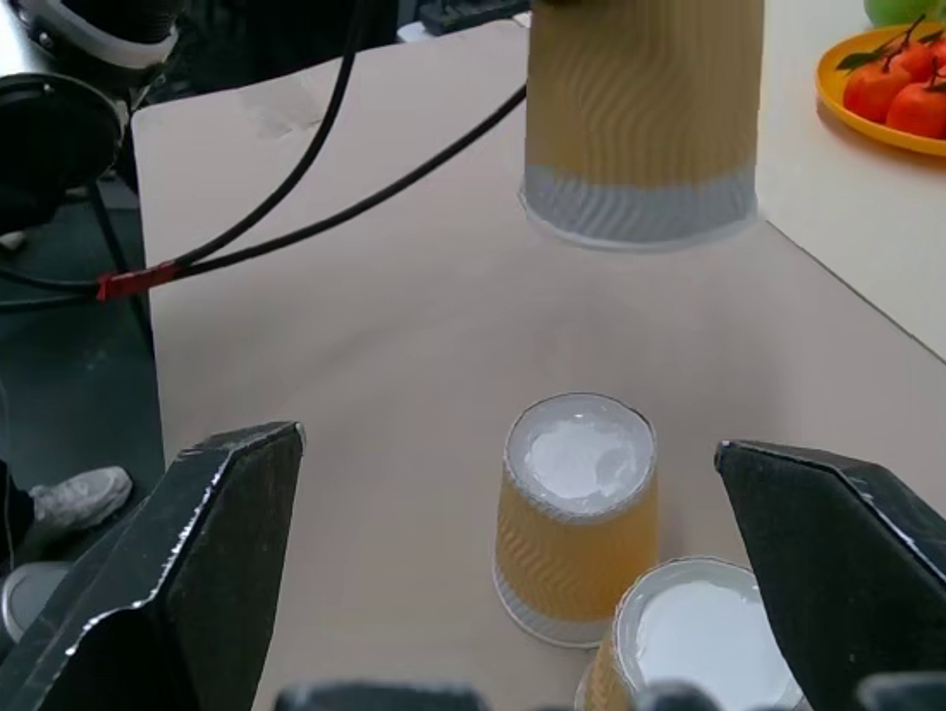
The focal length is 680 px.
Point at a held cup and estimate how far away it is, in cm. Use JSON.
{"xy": [644, 121], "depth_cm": 23.3}
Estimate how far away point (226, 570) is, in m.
0.069
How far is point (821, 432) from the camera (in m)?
0.321
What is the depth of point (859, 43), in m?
0.543
